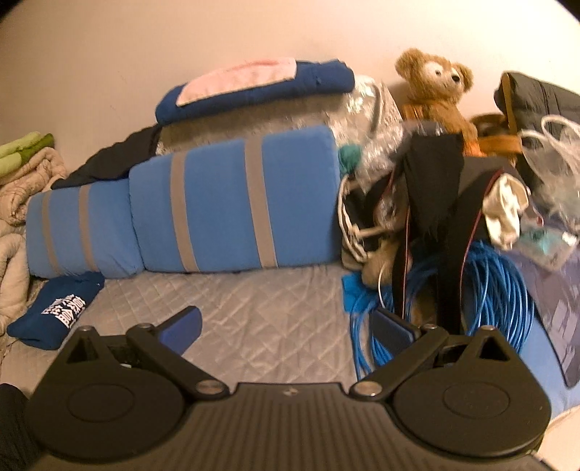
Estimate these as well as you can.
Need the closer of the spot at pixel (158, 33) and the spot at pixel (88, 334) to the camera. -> spot at pixel (88, 334)
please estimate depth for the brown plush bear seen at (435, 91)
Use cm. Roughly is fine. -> 58
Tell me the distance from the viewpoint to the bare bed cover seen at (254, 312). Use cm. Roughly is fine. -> 55
